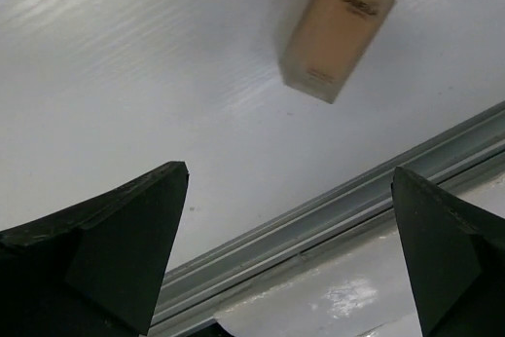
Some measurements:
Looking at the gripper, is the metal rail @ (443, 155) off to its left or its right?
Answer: right
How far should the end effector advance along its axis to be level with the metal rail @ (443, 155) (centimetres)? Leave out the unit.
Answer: 9.2
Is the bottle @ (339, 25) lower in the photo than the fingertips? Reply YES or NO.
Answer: NO
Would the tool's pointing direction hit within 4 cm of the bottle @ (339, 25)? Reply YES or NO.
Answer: YES
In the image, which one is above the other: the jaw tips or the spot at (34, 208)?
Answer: the jaw tips
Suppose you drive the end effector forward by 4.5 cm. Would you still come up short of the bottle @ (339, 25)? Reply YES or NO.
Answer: YES
